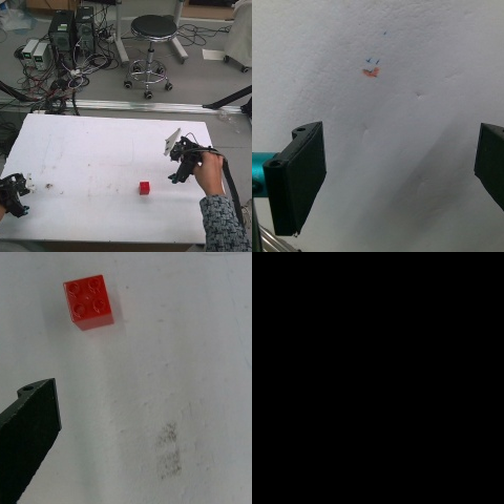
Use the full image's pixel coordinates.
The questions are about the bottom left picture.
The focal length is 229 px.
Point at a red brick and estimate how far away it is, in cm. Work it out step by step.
Location: (88, 302)
Opposite edges: (68, 307), (108, 298)
Apparent size = √((108 - 68)² + (307 - 298)²) = 41 px
True size ≈ 3.1 cm
Distance = focal length · true size / apparent size = 229 · 3.1 / 41 = 17.3 cm
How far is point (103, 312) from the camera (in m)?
0.178
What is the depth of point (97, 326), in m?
0.213
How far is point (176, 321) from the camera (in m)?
0.224
